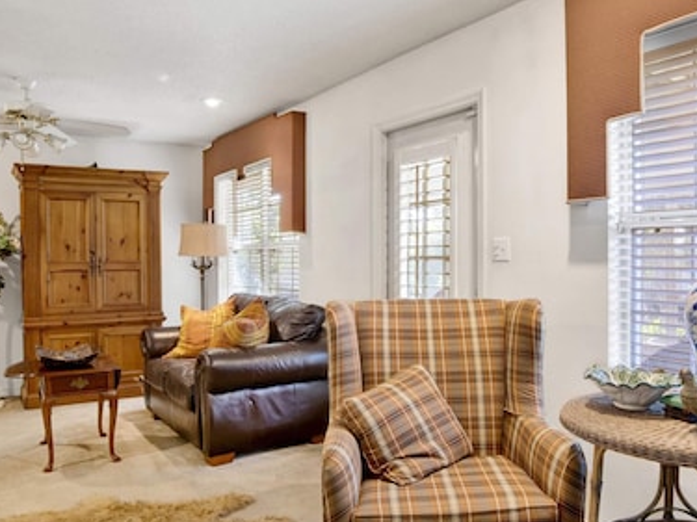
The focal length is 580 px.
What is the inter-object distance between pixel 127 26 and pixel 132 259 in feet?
8.60

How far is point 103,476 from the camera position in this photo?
320 cm

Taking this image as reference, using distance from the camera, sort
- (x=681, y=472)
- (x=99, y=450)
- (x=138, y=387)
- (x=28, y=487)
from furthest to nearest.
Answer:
(x=138, y=387), (x=99, y=450), (x=28, y=487), (x=681, y=472)

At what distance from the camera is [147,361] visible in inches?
174

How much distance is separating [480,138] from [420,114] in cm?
53

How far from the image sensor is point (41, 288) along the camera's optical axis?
195 inches

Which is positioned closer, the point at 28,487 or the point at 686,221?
the point at 686,221

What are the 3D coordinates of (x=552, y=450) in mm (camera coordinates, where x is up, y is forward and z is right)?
(-598, 1784, 646)

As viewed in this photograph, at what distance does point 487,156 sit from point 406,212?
782 millimetres

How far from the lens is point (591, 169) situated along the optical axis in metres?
2.38

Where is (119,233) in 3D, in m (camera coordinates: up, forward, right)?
(0.24, 5.32, -2.03)

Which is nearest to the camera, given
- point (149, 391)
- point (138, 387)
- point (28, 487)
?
point (28, 487)

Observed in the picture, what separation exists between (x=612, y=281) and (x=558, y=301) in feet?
0.91

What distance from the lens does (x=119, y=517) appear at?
8.65 ft

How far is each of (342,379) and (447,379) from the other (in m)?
0.41

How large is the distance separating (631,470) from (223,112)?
159 inches

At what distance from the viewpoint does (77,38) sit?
10.9 ft

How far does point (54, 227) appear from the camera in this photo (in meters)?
5.05

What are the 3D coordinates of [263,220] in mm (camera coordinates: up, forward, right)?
(359, 5240, -751)

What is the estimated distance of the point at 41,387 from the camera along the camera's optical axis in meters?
3.46

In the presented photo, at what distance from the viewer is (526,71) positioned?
2.75m

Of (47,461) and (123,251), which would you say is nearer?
(47,461)

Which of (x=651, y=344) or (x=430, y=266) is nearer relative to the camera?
(x=651, y=344)
